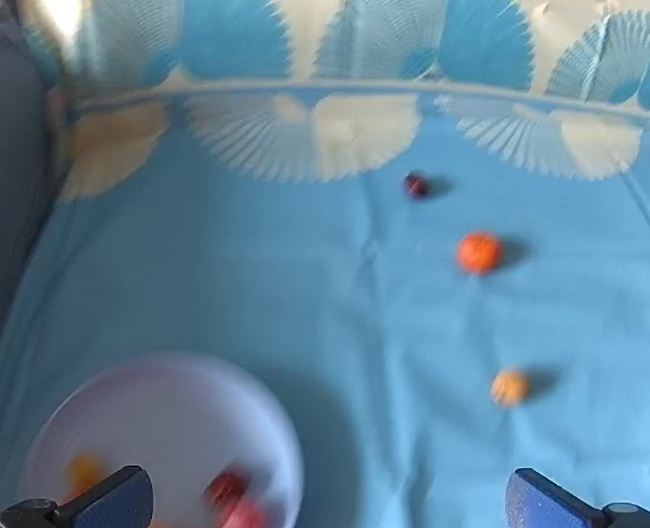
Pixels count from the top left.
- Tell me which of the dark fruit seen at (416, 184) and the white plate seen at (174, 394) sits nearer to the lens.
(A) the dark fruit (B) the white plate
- (B)
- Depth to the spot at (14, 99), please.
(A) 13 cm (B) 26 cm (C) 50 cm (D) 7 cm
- (C)
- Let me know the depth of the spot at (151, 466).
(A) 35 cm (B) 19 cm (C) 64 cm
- (A)
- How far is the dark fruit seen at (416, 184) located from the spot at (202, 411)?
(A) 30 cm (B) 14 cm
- (A)
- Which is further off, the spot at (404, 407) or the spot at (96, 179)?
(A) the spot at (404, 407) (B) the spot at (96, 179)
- (B)
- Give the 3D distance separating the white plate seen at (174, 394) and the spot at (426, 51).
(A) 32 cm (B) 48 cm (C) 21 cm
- (B)
